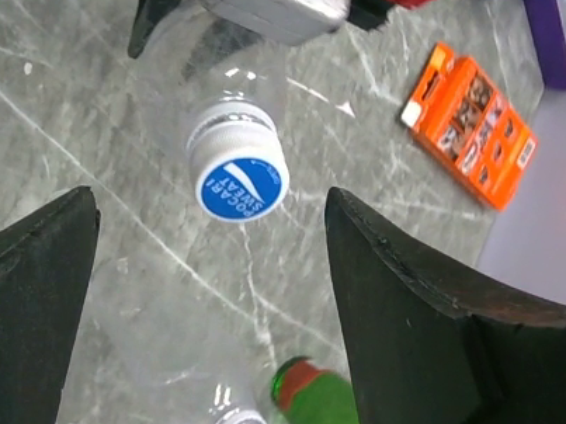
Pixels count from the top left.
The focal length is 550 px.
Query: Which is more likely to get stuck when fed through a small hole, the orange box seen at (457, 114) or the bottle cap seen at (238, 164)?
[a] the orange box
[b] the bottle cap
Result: [a] the orange box
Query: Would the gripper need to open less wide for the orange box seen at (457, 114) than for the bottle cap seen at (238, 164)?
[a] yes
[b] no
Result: [b] no
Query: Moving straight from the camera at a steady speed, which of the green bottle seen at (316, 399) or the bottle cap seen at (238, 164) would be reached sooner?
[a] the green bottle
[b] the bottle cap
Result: [b] the bottle cap
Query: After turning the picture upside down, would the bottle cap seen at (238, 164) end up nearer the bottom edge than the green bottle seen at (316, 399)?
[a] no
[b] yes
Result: [b] yes
